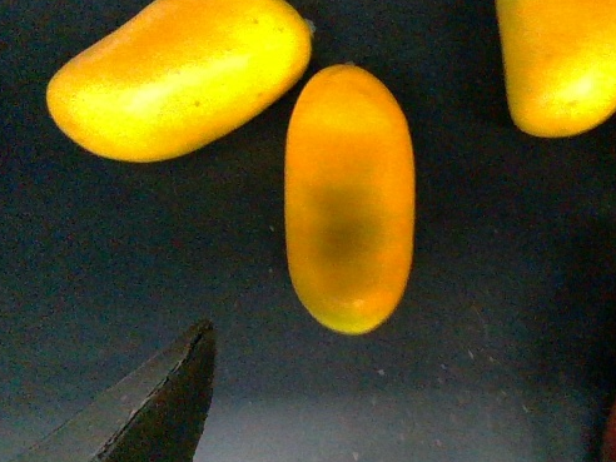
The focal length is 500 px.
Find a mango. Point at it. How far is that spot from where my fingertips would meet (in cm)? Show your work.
Where the fingertips would meet: pixel (417, 341), depth ~ 10.0 cm
Mango: pixel (212, 51), depth ~ 20.3 cm
Forward = object depth - fingertip depth = 20.3 - 10.0 = 10.3 cm
Right of the fingertips ~ -7.6 cm
Down from the fingertips ~ -9.5 cm
Total distance = sqrt(forward**2 + right**2 + down**2) = sqrt(10.3**2 + (-7.6)**2 + (-9.5)**2) = 15.9 cm
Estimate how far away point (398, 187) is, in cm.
20.3
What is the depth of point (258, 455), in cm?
20.8
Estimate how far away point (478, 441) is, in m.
0.206
